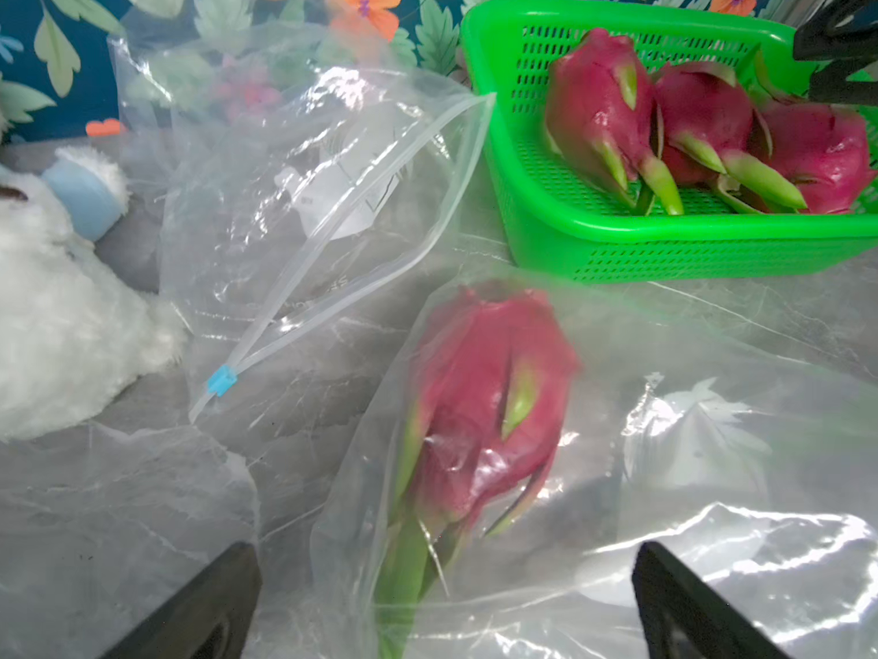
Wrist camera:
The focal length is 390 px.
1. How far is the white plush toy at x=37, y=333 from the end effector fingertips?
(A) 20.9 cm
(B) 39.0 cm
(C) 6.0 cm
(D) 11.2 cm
A
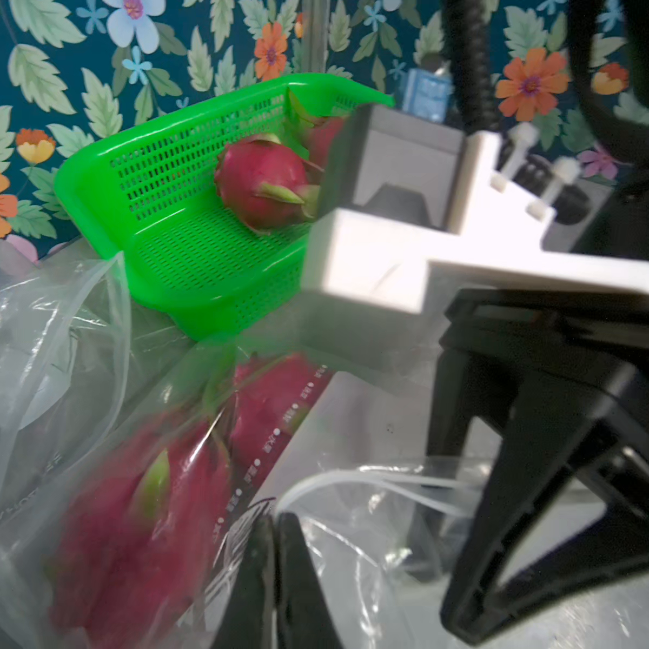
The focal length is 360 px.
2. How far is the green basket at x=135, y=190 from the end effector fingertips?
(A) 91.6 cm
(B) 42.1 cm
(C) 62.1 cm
B
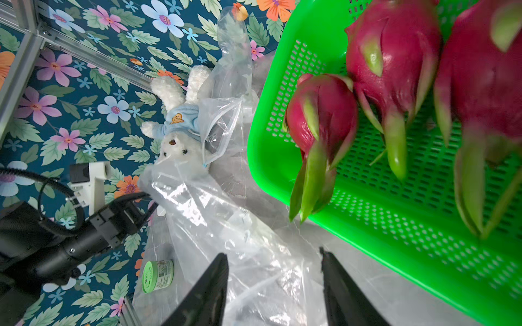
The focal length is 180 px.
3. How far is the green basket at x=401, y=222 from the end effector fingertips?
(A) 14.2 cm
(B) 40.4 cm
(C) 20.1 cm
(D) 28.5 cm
A
